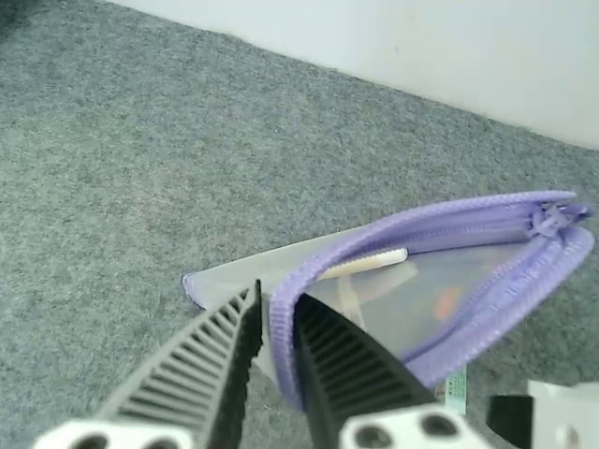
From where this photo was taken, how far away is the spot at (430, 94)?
About 439 mm

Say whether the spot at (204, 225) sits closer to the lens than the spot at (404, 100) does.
Yes

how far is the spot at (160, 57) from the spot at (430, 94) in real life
About 269 mm

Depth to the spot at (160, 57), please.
About 393 mm

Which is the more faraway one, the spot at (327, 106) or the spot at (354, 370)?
The spot at (327, 106)

